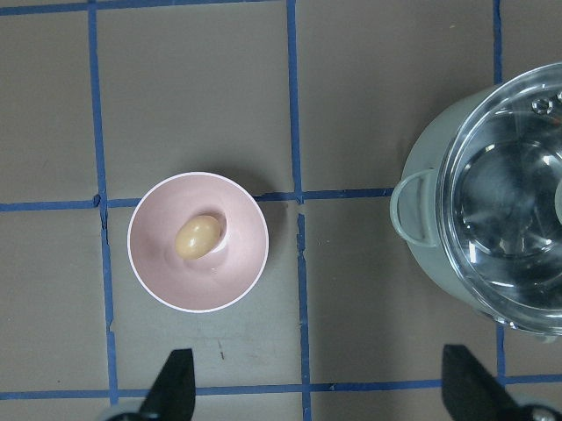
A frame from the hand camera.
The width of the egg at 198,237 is 6 cm.
